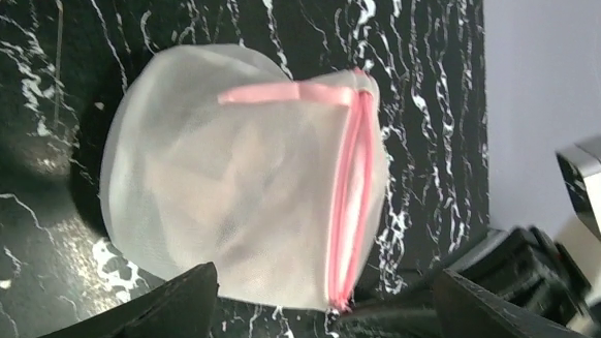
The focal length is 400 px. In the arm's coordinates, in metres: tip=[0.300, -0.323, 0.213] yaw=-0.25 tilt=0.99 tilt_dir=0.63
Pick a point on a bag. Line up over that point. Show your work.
Bag: at (244, 167)
Where the gripper would land: (175, 226)
Offset right in the image ≈ 0.030 m
Offset up in the image ≈ 0.036 m
Image right, in the arm's axes = (cos(yaw), sin(yaw)) = (cos(-0.25), sin(-0.25)) = (0.969, -0.247)
Image up, in the arm's axes = (-sin(yaw), cos(yaw)) = (0.247, 0.969)
Move = offset right · image right + offset up · image up = 0.030 · (0.969, -0.247) + 0.036 · (0.247, 0.969) = (0.038, 0.027) m
New position = tip + move = (0.300, -0.323) + (0.038, 0.027) = (0.338, -0.296) m
Length of the move = √(0.038² + 0.027²) = 0.047 m
Lined up to begin with (within 0.02 m)? 0.047 ≥ 0.02, so no
